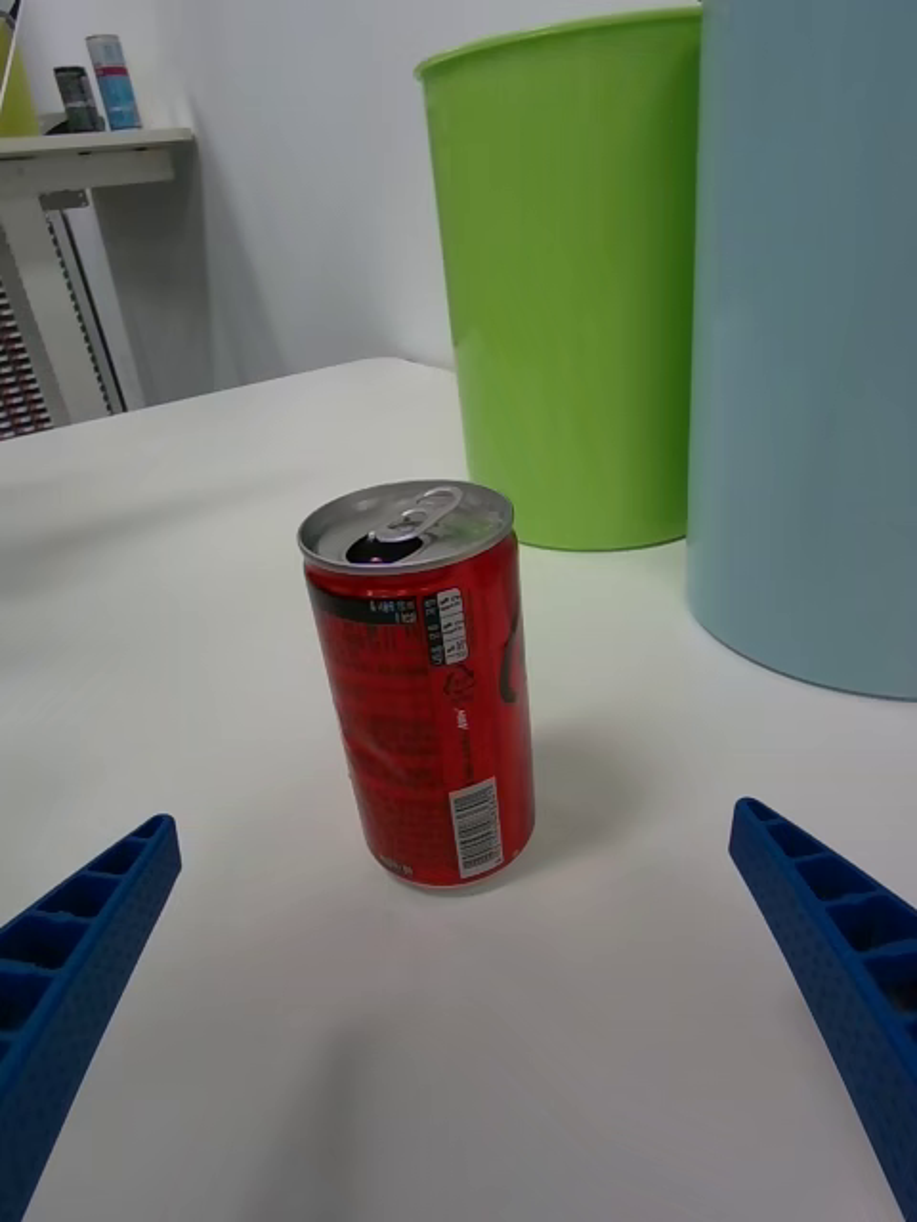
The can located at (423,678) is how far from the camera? Approximately 6.7 inches.
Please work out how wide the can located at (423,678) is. 1.9 inches or so.
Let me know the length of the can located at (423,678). Around 4.3 inches long.
